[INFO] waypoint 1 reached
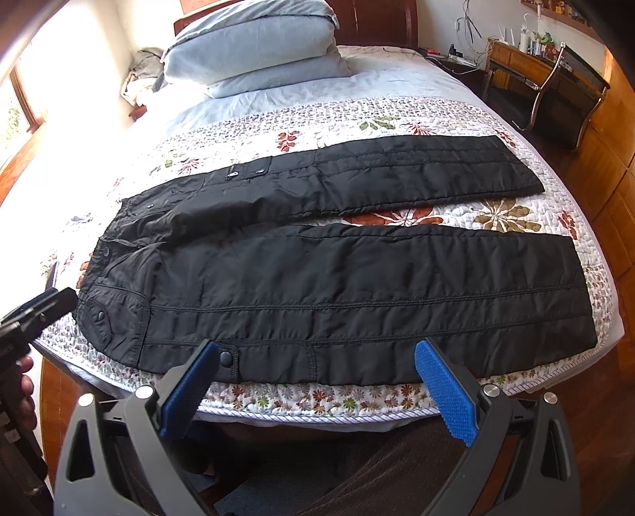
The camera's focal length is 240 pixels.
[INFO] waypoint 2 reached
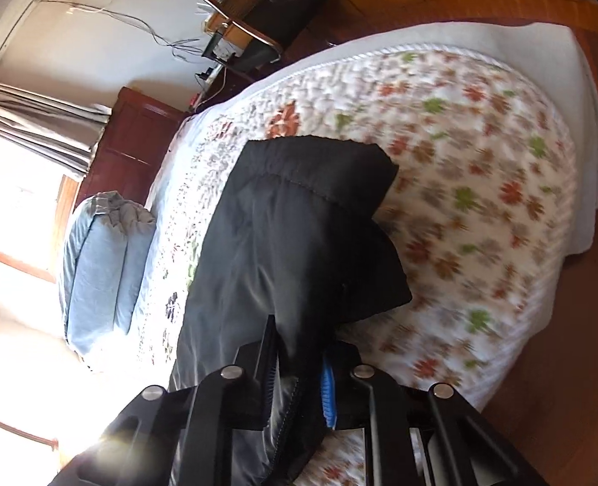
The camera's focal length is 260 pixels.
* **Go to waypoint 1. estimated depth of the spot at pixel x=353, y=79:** 73.0 cm
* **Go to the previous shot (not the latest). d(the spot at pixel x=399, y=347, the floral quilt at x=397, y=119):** 54.8 cm
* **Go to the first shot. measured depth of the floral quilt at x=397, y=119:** 50.5 cm
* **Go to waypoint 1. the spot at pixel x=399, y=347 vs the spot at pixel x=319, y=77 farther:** the spot at pixel x=319, y=77
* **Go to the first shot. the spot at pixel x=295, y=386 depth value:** 24.7 cm
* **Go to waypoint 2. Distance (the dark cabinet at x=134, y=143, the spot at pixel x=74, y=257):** 105.0 cm
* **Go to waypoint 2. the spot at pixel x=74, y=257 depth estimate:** 84.4 cm
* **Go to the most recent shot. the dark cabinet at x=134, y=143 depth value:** 152.2 cm
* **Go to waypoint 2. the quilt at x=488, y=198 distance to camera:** 10.3 cm
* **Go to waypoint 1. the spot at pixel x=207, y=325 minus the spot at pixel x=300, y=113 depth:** -33.2 cm
